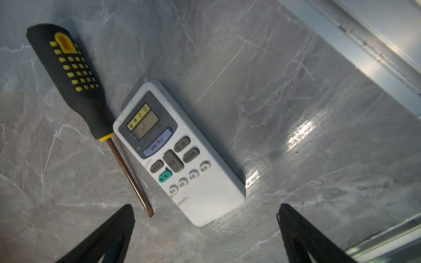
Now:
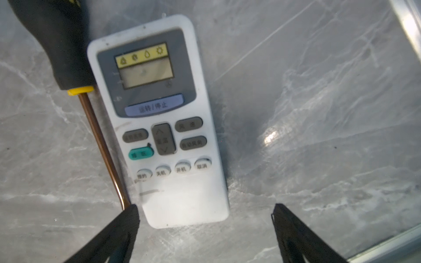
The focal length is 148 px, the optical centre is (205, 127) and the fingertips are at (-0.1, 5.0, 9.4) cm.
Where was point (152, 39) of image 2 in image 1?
[138, 105]
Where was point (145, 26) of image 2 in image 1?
[132, 100]
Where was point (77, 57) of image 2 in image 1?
[100, 118]
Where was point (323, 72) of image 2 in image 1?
[267, 94]
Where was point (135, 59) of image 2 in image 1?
[136, 121]
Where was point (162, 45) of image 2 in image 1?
[144, 105]
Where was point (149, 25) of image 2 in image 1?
[133, 98]
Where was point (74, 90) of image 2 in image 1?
[102, 138]
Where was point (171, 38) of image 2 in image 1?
[147, 98]
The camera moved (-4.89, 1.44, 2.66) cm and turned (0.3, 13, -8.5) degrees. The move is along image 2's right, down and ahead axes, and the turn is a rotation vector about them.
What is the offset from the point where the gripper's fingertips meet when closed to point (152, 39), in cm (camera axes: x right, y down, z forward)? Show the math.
Same point in image 1: (138, 105)
Lens distortion: small
Corrected for the turn = (138, 105) rotated by (-0.3, -13, 8.5) degrees = (97, 89)
Shift in x = 97 − 152 = -55 px
Pixels from centre = 97 − 205 = -108 px
Depth = (focal length × move right − pixels from centre × move ahead) ÷ shift = (148 × (-4.89) − (-108) × 2.66) ÷ (-55) = (-723.72 − (-287.28)) ÷ (-55) = -436.44 ÷ (-55) = 7.9 cm
Right of the camera ≈ -2.9 cm
Down from the camera ≈ -4.4 cm
Offset = (right, down, depth) − fingertips = (-2.9, -4.4, 7.9) − (-0.1, 5.0, 9.4) = (-2.8, -9.4, -1.5) cm
Is that point where the fingertips would close? no
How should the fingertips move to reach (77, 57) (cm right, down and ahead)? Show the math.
Same point in image 1: (100, 118)
Lens distortion: small
Corrected for the turn = (100, 118) rotated by (-0.3, -13, 8.5) degrees = (42, 95)
Shift in y = 95 − 57 = 38 px
Pixels from centre = 95 − 127 = -32 px
Depth = (focal length × move down − pixels from centre × move ahead) ÷ shift = (148 × 1.44 − (-32) × 2.66) ÷ 38 = (213.12 − (-85.12)) ÷ 38 = 298.24 ÷ 38 = 7.8 cm
Right of the camera ≈ -6.8 cm
Down from the camera ≈ -3.5 cm
Offset = (right, down, depth) − fingertips = (-6.8, -3.5, 7.8) − (-0.1, 5.0, 9.4) = (-6.7, -8.5, -1.6) cm
Is that point where the fingertips would close? no
